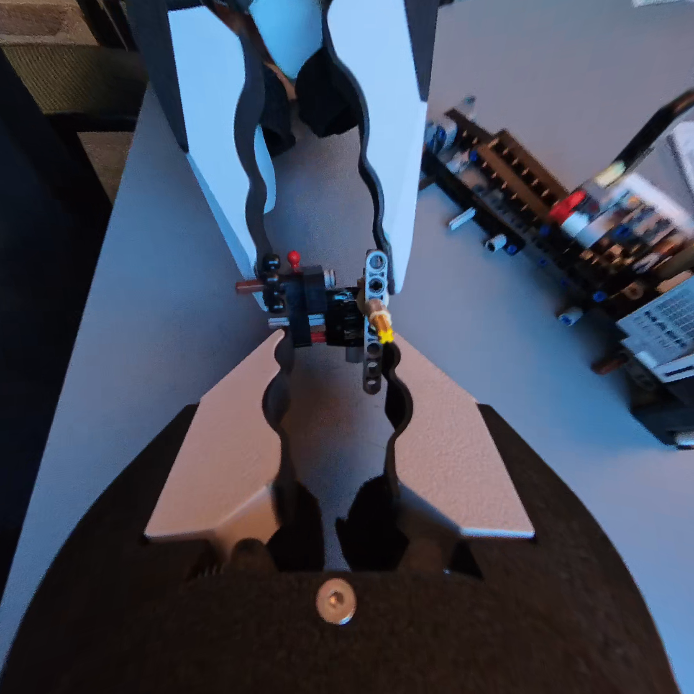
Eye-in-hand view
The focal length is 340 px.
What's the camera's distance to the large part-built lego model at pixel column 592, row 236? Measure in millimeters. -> Roughly 155 mm.
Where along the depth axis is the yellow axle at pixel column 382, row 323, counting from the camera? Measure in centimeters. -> The depth is 11.8 cm.
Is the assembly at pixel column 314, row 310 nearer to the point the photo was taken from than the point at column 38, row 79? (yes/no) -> Yes
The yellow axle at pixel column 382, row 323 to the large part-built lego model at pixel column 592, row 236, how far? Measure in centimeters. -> Around 11.1 cm, point to point.
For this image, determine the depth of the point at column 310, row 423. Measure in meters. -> Its depth is about 0.164 m.
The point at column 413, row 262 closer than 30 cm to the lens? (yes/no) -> Yes
